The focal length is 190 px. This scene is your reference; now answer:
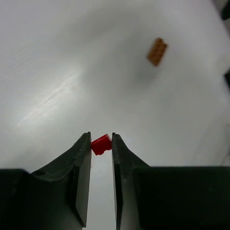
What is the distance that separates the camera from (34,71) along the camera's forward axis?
0.908 feet

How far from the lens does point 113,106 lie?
345mm

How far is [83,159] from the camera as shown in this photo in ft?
0.32

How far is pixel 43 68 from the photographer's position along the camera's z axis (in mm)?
285

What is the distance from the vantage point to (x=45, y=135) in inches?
10.76

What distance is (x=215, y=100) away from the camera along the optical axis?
0.53 meters

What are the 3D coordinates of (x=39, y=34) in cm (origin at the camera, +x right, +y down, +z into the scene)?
(-11.8, -12.6, 28.8)

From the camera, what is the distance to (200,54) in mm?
520

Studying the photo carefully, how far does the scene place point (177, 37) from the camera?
1.555 feet

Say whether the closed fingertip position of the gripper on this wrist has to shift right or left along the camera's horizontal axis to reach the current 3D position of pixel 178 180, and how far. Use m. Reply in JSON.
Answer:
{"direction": "right", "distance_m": 0.022}

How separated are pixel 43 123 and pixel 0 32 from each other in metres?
0.14

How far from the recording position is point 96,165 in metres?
0.31

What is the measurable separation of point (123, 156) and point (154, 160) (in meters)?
0.30

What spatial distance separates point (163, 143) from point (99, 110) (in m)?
0.17

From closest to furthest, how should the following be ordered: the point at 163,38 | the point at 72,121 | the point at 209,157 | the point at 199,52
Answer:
the point at 72,121, the point at 163,38, the point at 209,157, the point at 199,52

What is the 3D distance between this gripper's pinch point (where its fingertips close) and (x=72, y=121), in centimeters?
16.0

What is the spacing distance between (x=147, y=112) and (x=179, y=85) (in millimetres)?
129

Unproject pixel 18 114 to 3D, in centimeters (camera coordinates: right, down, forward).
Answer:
(-13.6, -0.1, 25.7)

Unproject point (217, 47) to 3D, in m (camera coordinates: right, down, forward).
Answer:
(0.313, -0.207, 0.576)

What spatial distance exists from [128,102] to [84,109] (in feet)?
0.30

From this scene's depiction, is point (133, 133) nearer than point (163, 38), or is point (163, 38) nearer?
point (133, 133)

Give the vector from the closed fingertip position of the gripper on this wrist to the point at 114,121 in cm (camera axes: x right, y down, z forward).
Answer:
(1.0, -0.7, 19.3)

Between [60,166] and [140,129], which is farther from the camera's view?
[140,129]

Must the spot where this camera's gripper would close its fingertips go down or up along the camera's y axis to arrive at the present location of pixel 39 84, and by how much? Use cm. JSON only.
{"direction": "up", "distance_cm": 6.4}

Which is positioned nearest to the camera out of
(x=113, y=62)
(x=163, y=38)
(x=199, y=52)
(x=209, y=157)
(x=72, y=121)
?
(x=72, y=121)

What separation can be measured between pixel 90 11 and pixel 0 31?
0.534 feet

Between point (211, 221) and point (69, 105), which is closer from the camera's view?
point (211, 221)
